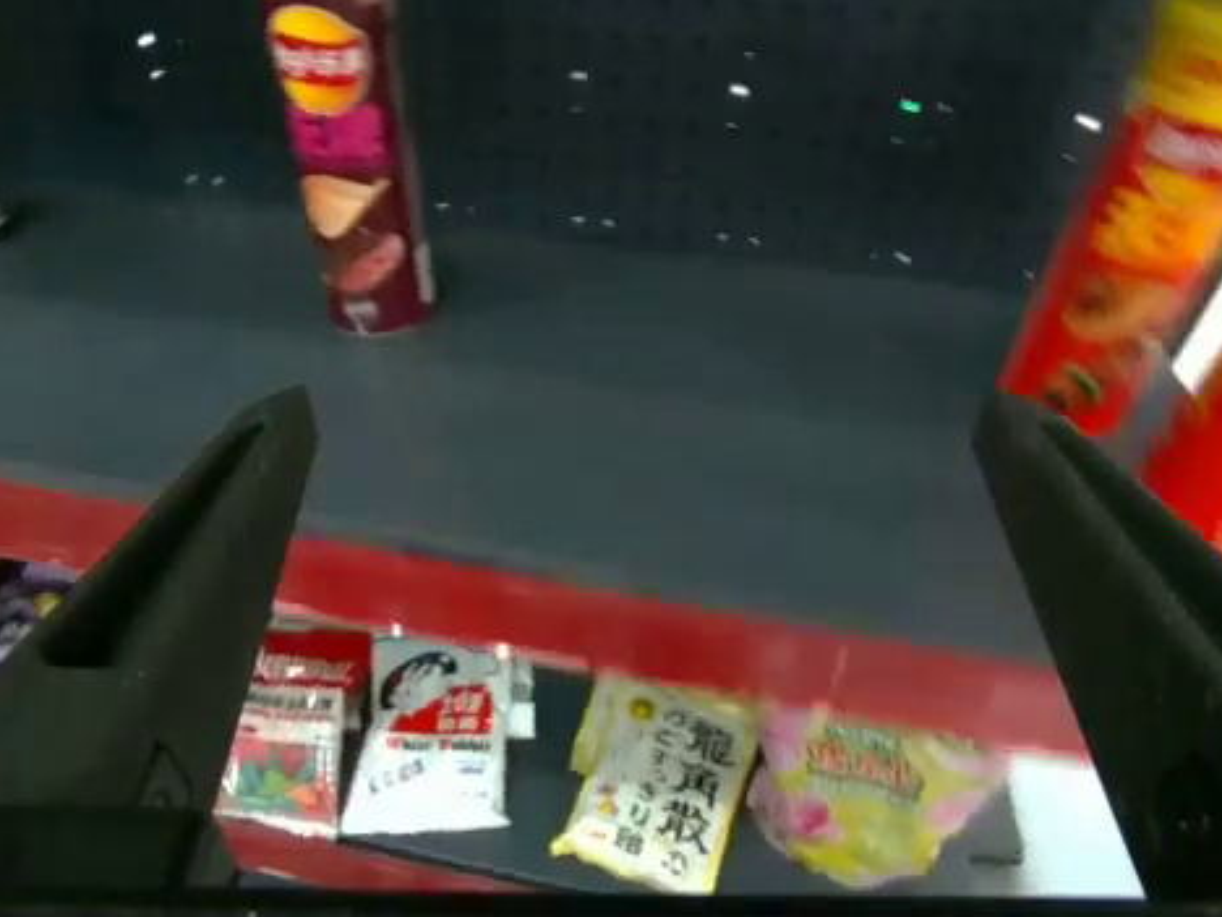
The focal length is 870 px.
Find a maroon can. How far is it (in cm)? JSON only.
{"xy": [330, 108], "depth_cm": 41.5}
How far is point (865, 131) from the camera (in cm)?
52.1
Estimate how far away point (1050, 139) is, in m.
0.502
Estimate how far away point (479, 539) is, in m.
0.390
